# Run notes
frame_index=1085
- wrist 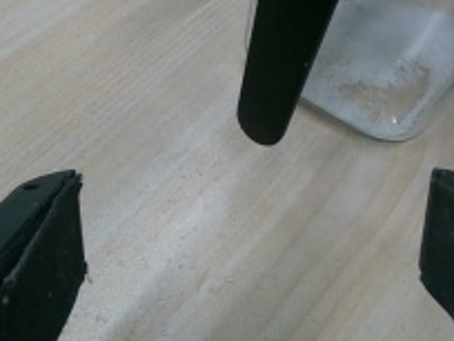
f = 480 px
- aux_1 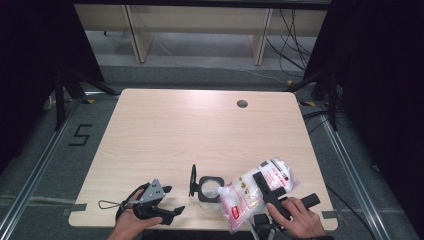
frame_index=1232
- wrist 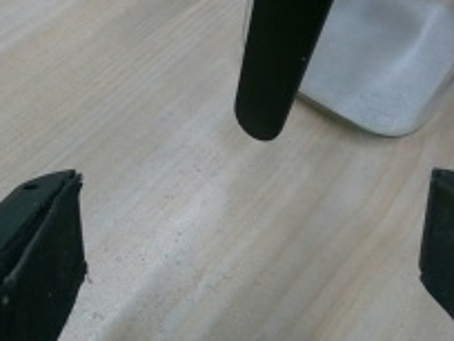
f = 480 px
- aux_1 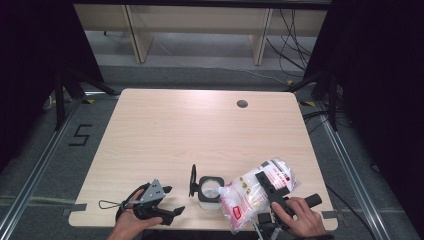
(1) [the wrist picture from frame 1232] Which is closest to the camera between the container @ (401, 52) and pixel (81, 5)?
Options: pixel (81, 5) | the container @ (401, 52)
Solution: the container @ (401, 52)
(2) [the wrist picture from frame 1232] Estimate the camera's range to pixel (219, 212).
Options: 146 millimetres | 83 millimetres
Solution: 146 millimetres
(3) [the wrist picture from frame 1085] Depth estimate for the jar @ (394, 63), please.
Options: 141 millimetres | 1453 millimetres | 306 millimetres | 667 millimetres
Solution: 141 millimetres
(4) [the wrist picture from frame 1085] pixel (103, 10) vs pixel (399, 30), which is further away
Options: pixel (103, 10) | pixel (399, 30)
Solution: pixel (103, 10)
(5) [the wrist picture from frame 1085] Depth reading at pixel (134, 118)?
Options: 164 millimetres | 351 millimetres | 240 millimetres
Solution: 164 millimetres
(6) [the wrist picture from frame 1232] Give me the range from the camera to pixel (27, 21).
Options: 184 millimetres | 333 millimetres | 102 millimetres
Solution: 184 millimetres
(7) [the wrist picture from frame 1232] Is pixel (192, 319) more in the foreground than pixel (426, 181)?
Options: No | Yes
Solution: Yes
